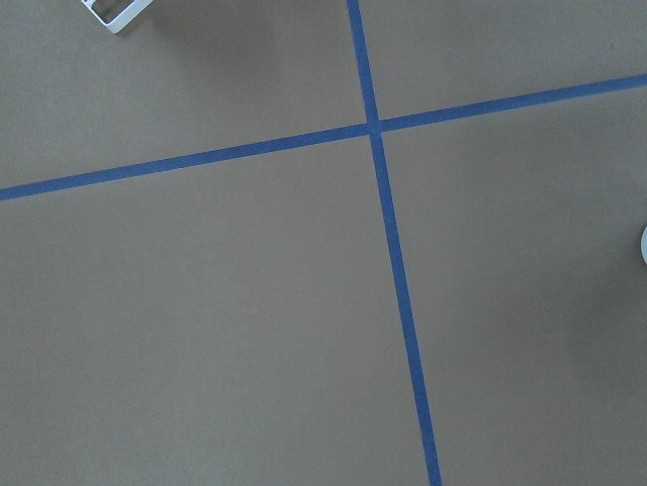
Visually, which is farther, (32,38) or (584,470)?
(32,38)

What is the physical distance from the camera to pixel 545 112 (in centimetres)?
38.7

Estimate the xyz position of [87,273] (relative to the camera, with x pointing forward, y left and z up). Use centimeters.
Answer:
(40.0, 20.1, -2.4)

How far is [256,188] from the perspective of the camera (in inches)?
15.57

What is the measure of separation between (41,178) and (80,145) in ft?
0.144

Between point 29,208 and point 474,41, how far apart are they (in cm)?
40.2

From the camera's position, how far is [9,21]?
0.407m

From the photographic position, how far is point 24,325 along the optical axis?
15.78 inches

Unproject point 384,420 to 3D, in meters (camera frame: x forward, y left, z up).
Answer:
(0.388, -0.050, -0.144)

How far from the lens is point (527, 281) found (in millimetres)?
385

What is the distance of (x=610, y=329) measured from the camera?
38.2 cm

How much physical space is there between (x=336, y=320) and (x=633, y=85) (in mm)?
312

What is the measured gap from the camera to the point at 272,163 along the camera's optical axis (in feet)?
1.297

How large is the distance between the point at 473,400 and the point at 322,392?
0.124 meters

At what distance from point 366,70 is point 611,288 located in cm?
26.9

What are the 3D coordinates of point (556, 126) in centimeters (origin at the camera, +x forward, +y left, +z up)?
(38.7, -19.1, 9.8)

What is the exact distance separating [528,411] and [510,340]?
0.195 feet

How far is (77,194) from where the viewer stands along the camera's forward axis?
40.1 cm

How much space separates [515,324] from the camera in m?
0.385
